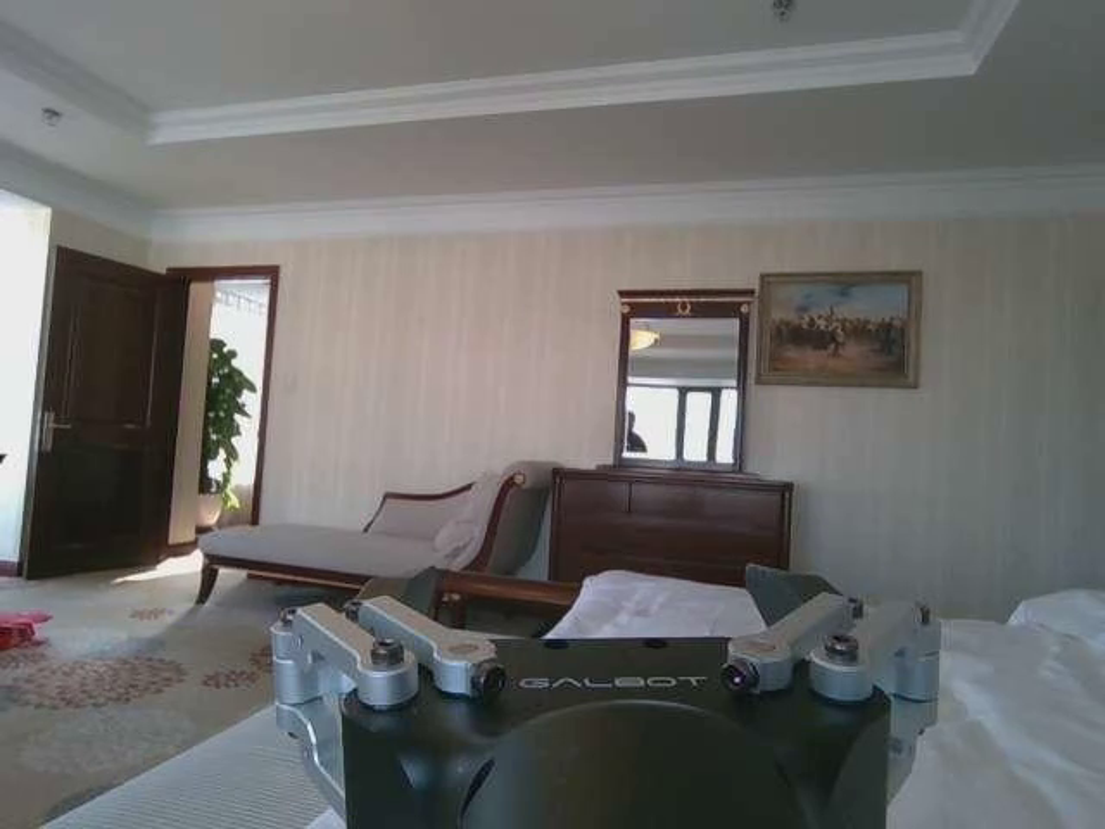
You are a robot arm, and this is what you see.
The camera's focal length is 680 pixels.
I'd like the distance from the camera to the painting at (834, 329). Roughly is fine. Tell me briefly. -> The painting at (834, 329) is at a depth of 354 cm.
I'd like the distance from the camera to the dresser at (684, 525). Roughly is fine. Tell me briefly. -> The dresser at (684, 525) is at a depth of 323 cm.
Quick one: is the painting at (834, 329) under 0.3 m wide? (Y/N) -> N.
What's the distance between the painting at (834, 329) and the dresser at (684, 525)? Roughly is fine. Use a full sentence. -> The vector from the painting at (834, 329) to the dresser at (684, 525) has a length of 133 cm.
